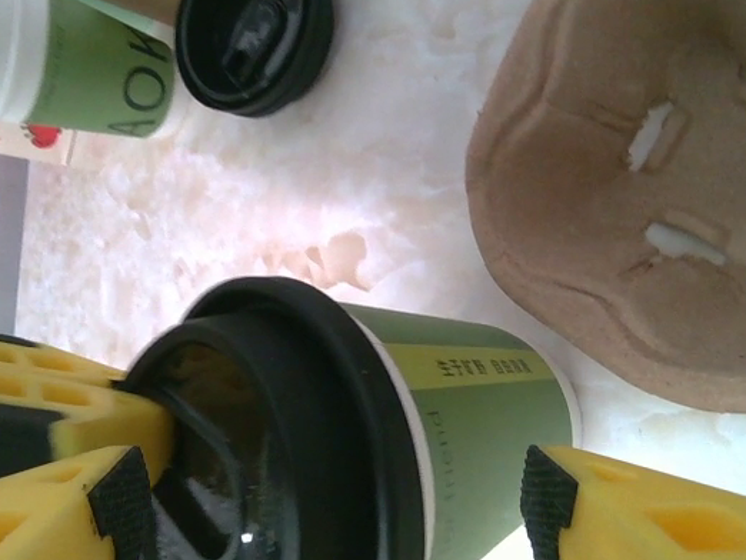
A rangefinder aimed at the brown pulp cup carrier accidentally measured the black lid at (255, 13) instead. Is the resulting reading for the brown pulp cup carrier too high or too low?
too high
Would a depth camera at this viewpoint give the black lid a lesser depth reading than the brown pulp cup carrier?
no
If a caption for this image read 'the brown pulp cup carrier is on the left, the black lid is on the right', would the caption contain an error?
yes
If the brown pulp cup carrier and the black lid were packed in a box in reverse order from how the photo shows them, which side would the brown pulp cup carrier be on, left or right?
left
